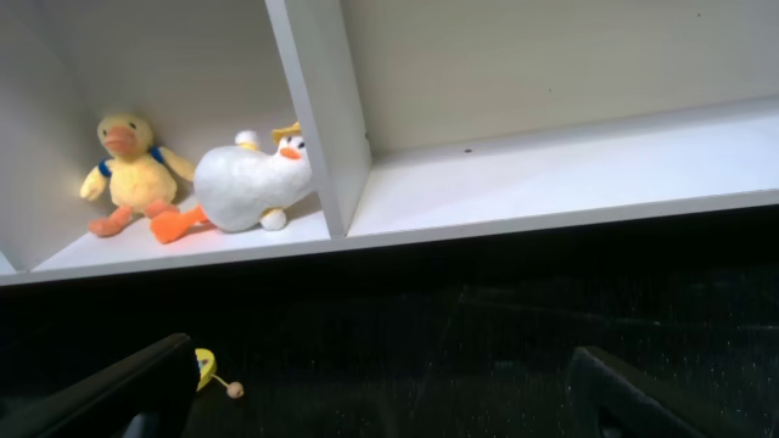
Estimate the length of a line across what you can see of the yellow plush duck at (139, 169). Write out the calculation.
Real span ≈ 11.5 cm
Edge pixels: (124, 226), (151, 129)
Span in the image = √((151 - 124)² + (226 - 129)²) = 101 px
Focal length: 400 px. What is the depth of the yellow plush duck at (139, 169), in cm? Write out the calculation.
Depth = focal length × real span / span in the image = 400 × 11.5 / 101 = 45.5 cm
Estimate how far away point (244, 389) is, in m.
0.32
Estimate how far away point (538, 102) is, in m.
0.46
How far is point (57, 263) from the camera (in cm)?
37.6
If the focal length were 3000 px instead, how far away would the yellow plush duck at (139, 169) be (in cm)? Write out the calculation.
Depth = focal length × real span / span in the image = 3000 × 11.5 / 101 = 341.6 cm
